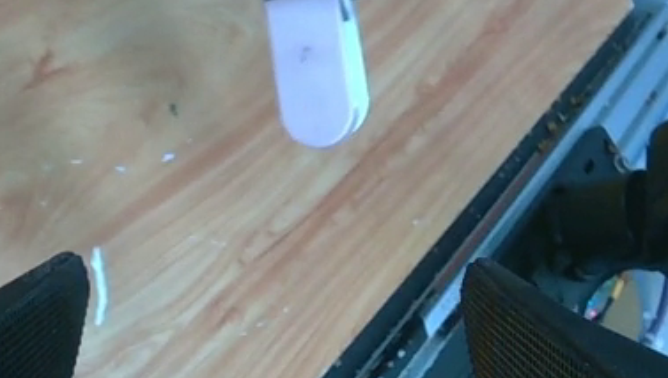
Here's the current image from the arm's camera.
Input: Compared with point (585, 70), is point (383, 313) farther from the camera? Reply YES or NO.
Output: NO
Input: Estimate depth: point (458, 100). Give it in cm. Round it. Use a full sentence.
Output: The distance from the camera to point (458, 100) is 51 cm.
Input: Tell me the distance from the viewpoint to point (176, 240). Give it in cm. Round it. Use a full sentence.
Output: The distance between the camera and point (176, 240) comes out to 36 cm.
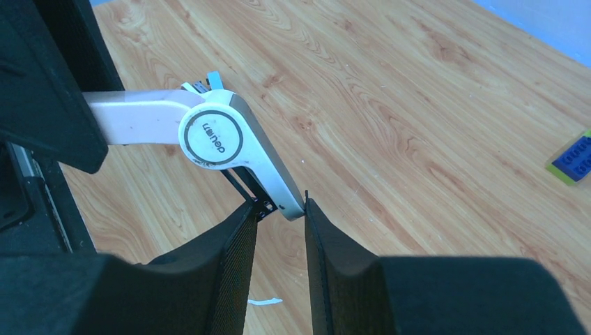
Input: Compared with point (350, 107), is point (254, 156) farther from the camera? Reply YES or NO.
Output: NO
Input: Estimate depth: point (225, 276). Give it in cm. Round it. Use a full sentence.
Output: The distance from the camera to point (225, 276) is 8 cm.
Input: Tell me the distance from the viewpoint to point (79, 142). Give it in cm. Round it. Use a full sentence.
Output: The distance between the camera and point (79, 142) comes out to 10 cm.
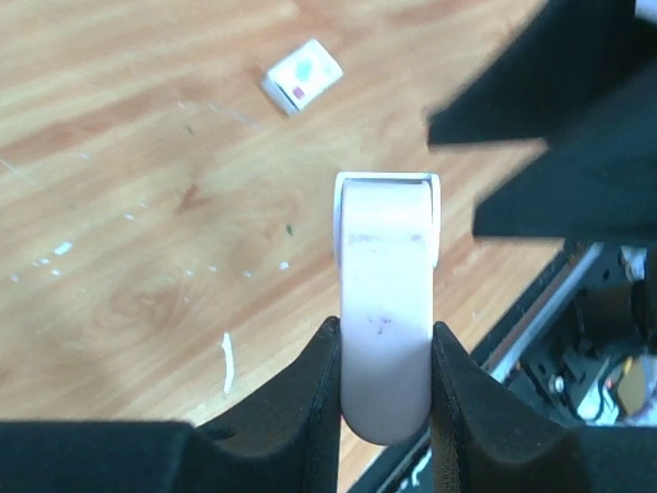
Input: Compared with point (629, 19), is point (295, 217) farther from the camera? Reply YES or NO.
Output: YES
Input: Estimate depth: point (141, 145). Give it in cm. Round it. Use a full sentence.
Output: The distance from the camera to point (141, 145) is 34 cm.
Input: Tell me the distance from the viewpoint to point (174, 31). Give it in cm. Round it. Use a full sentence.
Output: The distance between the camera and point (174, 31) comes out to 37 cm.
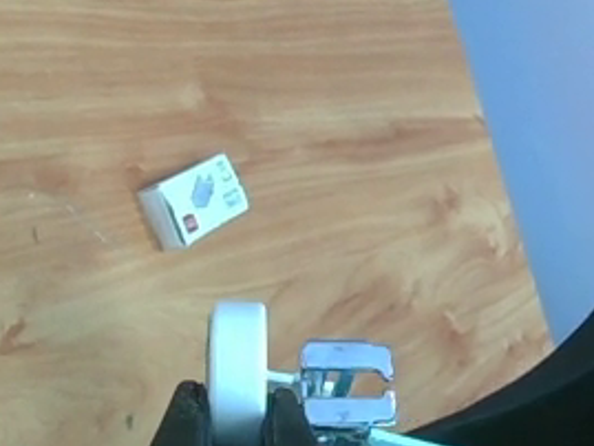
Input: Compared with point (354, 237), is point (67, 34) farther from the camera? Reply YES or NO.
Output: NO
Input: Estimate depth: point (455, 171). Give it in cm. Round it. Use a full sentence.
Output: The distance from the camera to point (455, 171) is 72 cm.
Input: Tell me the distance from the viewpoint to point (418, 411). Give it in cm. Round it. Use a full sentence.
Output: The distance between the camera and point (418, 411) comes out to 59 cm.
